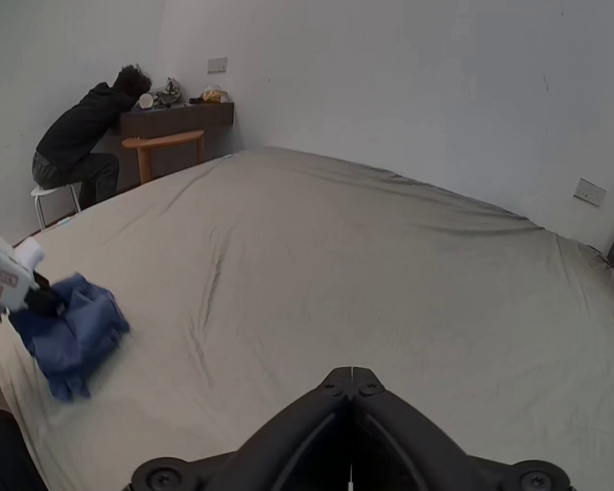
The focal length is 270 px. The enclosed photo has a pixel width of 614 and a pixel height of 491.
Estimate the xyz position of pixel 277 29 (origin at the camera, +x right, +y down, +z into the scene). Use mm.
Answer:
(-217, -1177, 1190)

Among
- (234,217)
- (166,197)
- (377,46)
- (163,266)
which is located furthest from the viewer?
(377,46)

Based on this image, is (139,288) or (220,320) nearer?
(220,320)

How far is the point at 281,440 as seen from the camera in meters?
0.061

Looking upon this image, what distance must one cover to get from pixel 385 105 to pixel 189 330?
120.6 cm

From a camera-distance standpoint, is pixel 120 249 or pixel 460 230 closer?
pixel 120 249

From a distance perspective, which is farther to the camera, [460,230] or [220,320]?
[460,230]

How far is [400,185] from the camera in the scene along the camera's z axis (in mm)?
1107

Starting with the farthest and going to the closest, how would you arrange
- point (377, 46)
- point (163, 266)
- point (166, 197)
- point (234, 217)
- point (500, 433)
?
point (377, 46), point (166, 197), point (234, 217), point (163, 266), point (500, 433)

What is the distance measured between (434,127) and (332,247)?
33.76 inches

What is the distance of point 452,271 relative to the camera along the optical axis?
57.7 cm

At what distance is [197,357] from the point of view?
1.181 ft

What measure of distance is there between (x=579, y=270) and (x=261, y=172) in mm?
1304

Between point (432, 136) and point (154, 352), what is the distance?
4.159 feet

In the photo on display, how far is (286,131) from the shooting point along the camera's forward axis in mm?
1444

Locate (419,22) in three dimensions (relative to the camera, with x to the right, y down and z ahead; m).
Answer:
(0.447, -1.016, 0.869)

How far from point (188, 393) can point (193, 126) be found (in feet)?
4.637

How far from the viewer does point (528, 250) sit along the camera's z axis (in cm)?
71.3

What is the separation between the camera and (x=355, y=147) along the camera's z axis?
1.292 meters

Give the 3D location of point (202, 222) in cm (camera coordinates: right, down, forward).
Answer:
(-28.0, -6.1, 69.7)

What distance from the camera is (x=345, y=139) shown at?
4.271 feet

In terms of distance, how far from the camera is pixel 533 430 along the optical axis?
0.769 feet

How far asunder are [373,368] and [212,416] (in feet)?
0.767
